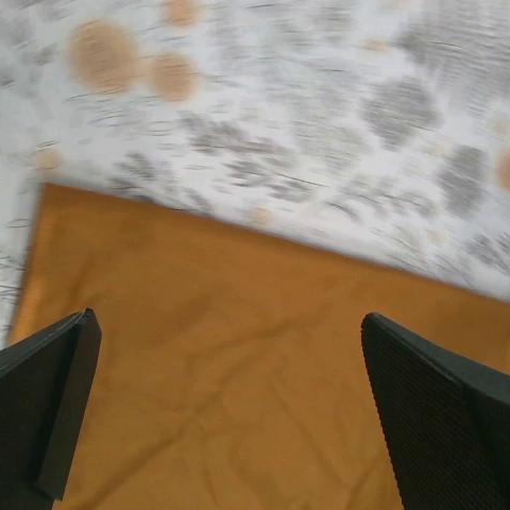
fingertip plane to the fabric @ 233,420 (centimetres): 4.2
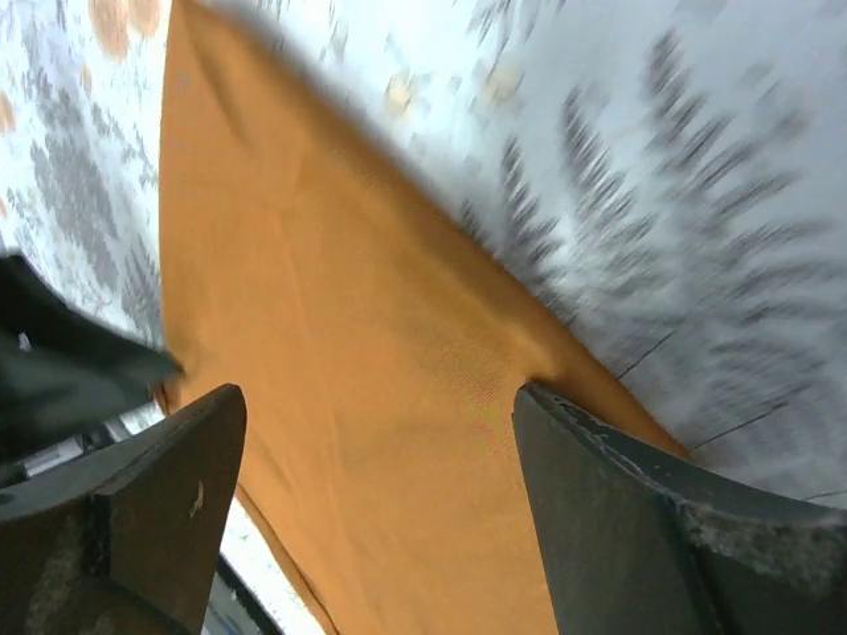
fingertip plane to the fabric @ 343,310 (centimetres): 4.7
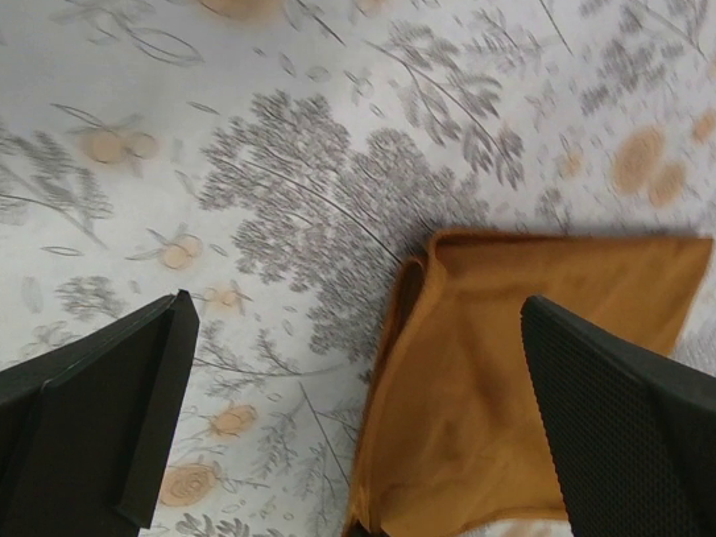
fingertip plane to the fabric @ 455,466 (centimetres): 3.2
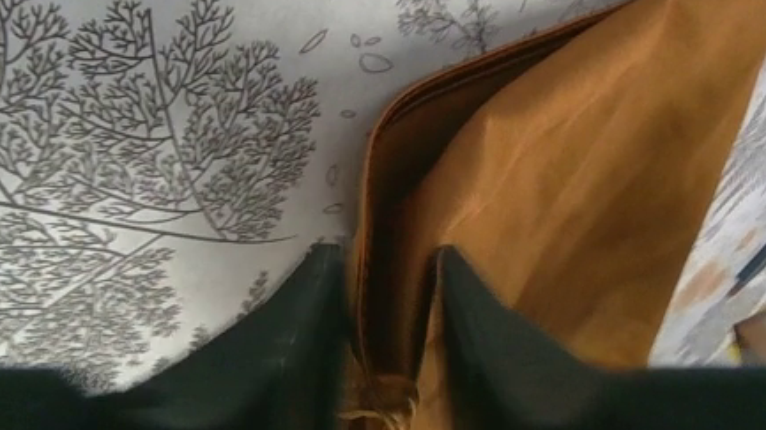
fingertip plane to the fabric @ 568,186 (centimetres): 7.3
